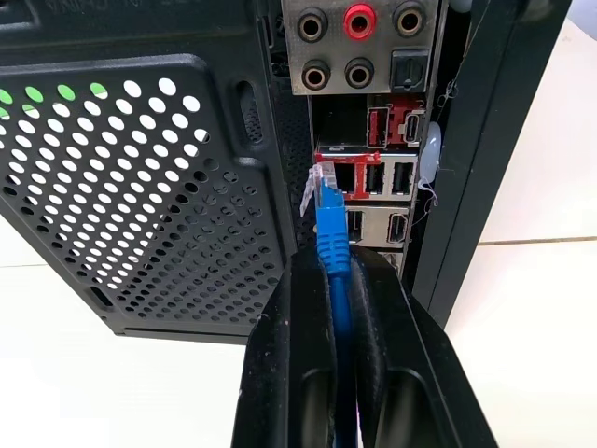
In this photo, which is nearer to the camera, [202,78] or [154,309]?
[202,78]

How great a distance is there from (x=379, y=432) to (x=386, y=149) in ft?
0.28

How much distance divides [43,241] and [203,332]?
0.10 meters

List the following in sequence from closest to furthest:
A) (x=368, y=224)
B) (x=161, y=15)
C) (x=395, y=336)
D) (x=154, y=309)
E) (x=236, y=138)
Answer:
(x=395, y=336), (x=161, y=15), (x=236, y=138), (x=368, y=224), (x=154, y=309)

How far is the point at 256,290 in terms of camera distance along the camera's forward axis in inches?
7.00

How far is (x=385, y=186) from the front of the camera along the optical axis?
0.13 metres

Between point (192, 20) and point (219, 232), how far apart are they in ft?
0.26

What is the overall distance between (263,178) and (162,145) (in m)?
0.03

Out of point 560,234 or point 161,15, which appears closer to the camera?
point 161,15

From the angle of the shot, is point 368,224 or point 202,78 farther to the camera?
point 368,224

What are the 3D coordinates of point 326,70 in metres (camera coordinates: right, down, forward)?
(0.009, -0.042, 0.100)

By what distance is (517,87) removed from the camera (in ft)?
0.32

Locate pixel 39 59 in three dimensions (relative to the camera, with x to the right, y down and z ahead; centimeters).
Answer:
(-7.2, -4.7, 10.3)

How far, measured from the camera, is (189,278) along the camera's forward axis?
6.87 inches

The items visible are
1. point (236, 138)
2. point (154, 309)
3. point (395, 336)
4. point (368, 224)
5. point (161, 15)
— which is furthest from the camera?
point (154, 309)

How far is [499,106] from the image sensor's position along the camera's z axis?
0.10 metres

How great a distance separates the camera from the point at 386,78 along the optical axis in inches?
4.00

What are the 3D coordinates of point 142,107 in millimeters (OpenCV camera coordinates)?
(-45, -35, 110)

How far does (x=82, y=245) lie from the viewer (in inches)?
6.41

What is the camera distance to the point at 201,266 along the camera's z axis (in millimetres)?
166

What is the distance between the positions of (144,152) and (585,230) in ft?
0.88

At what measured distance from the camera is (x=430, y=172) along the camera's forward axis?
0.12 m
